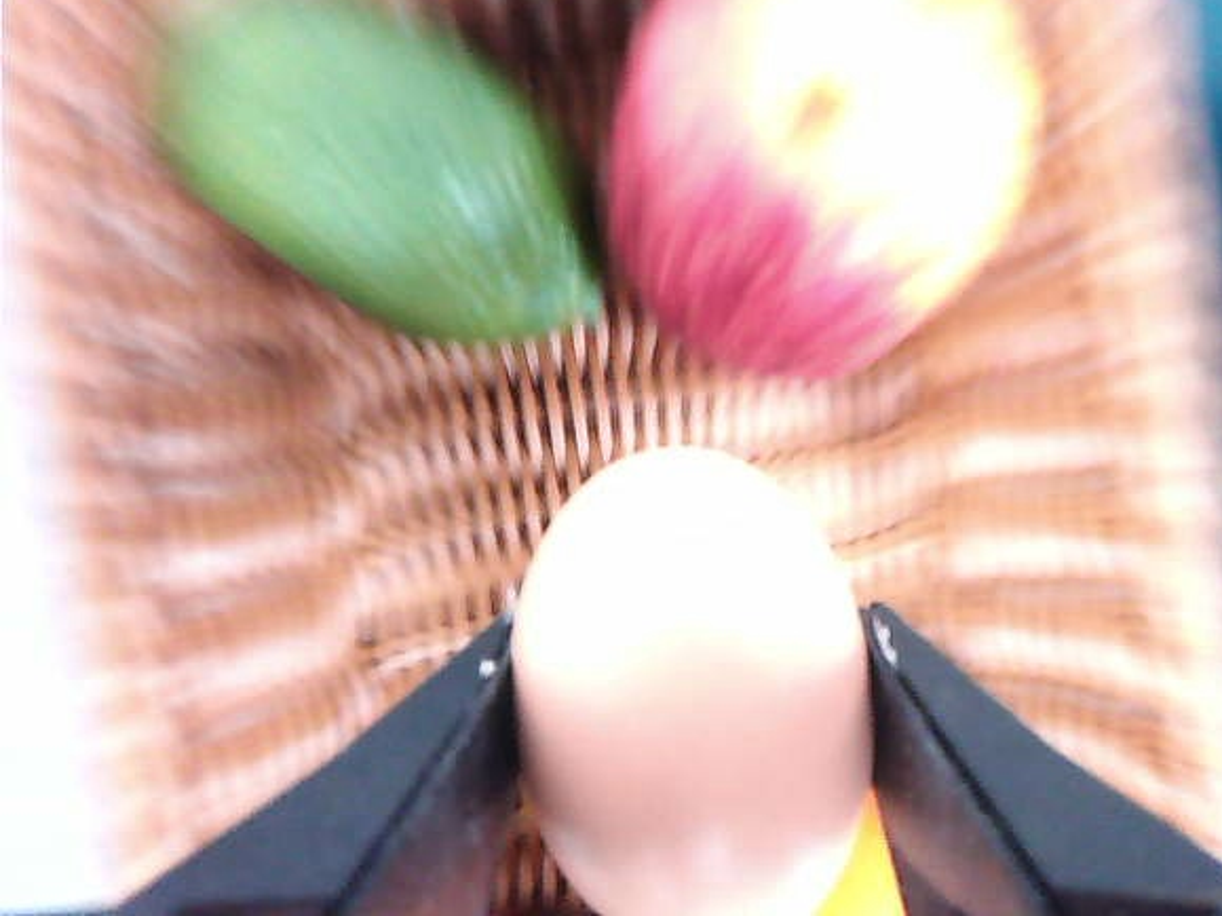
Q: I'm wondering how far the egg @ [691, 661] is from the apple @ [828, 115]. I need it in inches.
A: 3.9 inches
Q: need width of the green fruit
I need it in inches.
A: 2.0 inches
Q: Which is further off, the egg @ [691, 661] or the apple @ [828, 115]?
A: the apple
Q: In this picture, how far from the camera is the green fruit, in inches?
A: 6.5 inches
